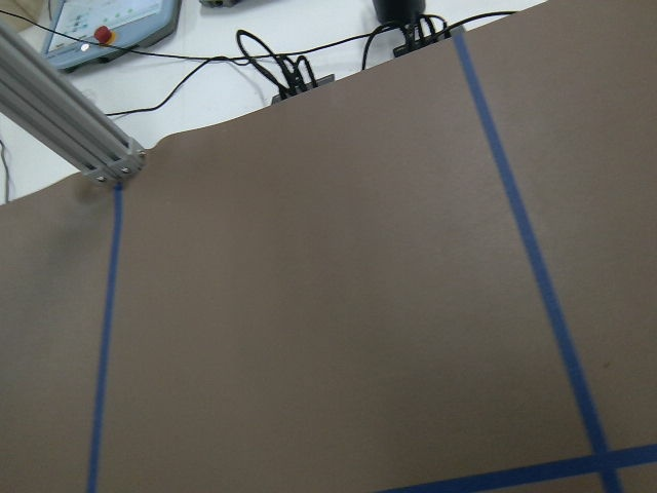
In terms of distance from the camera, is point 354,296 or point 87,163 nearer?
point 354,296

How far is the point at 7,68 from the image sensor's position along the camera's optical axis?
411 mm

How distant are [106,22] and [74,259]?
560 millimetres

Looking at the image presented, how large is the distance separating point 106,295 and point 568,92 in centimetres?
48.3

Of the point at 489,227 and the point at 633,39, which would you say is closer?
the point at 489,227

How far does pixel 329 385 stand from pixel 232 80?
52.9 centimetres

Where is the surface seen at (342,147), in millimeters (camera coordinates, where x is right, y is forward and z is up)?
(13, 470, 97)

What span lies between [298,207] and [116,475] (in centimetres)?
28.2

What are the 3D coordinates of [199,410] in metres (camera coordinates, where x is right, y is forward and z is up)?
(-0.110, 0.402, -0.140)

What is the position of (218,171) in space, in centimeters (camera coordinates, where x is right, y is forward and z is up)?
(-11.9, 51.1, 8.0)

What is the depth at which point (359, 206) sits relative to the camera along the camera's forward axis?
17.13 inches

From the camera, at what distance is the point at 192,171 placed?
522 millimetres

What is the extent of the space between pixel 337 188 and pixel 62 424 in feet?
1.112

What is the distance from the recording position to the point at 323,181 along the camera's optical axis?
460 millimetres

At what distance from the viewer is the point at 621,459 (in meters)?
0.296

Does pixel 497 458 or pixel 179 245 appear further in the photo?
pixel 179 245

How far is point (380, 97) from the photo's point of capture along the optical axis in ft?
1.579

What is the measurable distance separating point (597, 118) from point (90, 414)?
0.517 metres

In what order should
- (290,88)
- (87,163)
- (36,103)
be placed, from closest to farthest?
(36,103) → (87,163) → (290,88)

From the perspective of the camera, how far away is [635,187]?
0.363 metres

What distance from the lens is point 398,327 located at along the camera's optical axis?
0.377 meters

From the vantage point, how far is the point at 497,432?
32.4 centimetres

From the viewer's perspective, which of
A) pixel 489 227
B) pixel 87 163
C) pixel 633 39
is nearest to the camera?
pixel 489 227
